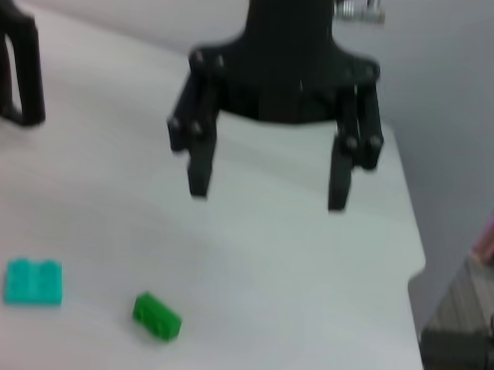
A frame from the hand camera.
Prompt: I'd like to know the width of the green block located at (156, 316). Use mm.
Response: approximately 18 millimetres

Prompt: How long is it, the green block located at (156, 316)? Use mm.
Response: approximately 33 millimetres

Prompt: How far is it from the teal block located at (34, 281) over to the green block located at (156, 316)? Use mm.
Response: approximately 75 millimetres

Prompt: How far back from the lens is the green block located at (156, 316)? Use mm.
Response: approximately 363 millimetres

